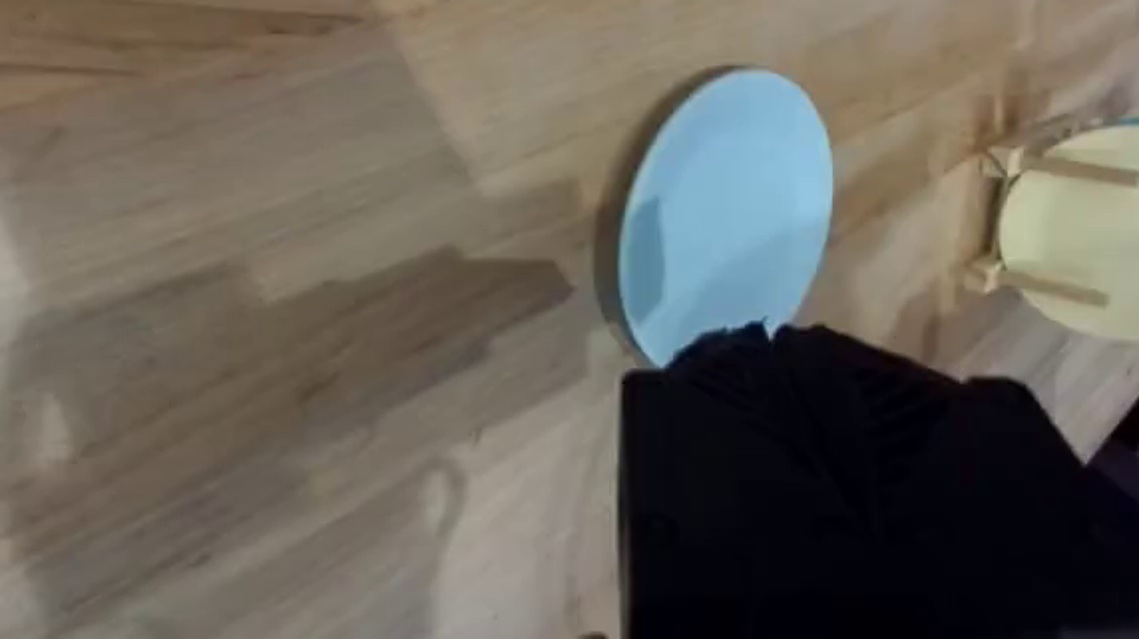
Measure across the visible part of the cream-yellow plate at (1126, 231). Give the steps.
Physical size ≈ 11.3 cm
Edge pixels: (1122, 128), (1122, 339)
Size in pixels = 339 - 128 = 211 px
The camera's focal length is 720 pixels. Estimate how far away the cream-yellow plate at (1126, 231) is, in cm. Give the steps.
Depth = focal length × physical size / size in pixels = 720 × 11.3 / 211 = 38.6 cm
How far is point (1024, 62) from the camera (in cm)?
40.0
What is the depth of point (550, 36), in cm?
20.4
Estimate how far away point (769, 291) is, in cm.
29.4
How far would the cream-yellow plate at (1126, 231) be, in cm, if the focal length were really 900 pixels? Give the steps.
Depth = focal length × physical size / size in pixels = 900 × 11.3 / 211 = 48.2 cm
